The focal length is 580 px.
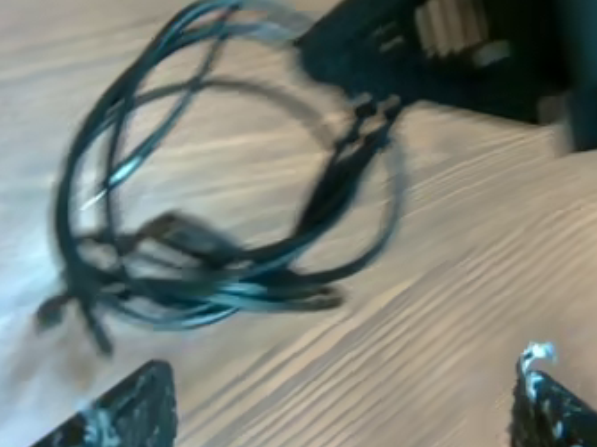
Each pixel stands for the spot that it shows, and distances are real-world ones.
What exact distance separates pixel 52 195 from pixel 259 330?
16.4 cm

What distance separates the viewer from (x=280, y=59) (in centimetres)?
52.6

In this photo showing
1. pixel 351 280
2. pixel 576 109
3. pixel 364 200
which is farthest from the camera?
pixel 364 200

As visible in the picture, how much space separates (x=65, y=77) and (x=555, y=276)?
477 millimetres

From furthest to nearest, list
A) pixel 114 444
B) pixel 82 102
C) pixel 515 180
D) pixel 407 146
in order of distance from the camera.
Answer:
pixel 515 180 > pixel 407 146 > pixel 82 102 > pixel 114 444

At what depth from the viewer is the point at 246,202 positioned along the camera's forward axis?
452 mm

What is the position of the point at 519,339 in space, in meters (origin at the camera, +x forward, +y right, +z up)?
(0.515, 0.201, -0.105)

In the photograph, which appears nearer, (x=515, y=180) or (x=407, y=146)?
(x=407, y=146)

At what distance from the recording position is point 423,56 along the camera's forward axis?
170mm

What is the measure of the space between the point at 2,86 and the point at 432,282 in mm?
360

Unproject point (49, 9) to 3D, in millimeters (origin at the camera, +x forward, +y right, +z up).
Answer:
(445, -187, 162)

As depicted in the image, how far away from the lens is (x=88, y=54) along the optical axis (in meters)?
0.445

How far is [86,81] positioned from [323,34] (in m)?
0.307

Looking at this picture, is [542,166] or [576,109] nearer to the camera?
[576,109]

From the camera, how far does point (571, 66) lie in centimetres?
13.1

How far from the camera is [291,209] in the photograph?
1.532ft

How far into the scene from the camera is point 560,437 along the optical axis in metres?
0.074

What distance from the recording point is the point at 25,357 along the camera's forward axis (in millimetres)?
351

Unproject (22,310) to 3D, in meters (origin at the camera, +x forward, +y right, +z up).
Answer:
(0.359, -0.161, -0.051)

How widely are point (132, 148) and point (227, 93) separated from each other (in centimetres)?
9.8

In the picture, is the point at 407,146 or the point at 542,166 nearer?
the point at 407,146

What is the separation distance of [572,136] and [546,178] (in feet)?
1.750

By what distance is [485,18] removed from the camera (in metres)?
0.152
